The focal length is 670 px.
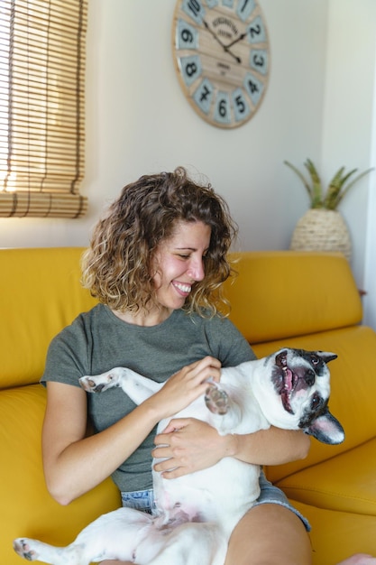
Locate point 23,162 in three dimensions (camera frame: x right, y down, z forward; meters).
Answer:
(-0.51, -0.37, 2.09)

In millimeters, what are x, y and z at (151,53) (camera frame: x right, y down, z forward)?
(-141, -891, 2604)

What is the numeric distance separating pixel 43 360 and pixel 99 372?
0.22 m

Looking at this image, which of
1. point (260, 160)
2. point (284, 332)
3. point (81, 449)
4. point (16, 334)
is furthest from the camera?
point (260, 160)

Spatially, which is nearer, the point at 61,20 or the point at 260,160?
the point at 61,20

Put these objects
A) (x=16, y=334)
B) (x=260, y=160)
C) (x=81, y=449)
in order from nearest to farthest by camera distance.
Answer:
(x=81, y=449) < (x=16, y=334) < (x=260, y=160)

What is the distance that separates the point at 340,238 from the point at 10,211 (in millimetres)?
1796

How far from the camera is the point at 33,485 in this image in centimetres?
143

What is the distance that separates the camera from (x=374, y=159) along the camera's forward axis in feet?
11.5

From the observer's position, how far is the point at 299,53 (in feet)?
11.3

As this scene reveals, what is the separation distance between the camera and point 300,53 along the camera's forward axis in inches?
135

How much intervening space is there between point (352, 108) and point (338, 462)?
82.4 inches

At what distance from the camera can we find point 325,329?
2621 mm

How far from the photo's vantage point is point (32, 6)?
2.07m

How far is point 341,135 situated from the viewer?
359 centimetres

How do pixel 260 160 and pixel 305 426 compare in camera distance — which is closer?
pixel 305 426

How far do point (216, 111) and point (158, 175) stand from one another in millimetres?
1447

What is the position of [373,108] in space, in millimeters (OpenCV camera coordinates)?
(971, -907, 3492)

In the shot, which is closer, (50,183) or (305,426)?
(305,426)

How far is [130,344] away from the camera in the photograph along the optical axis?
1526mm

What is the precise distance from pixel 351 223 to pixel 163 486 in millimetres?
2502

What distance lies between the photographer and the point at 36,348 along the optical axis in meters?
1.63

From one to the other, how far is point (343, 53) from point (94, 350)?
2.70 meters
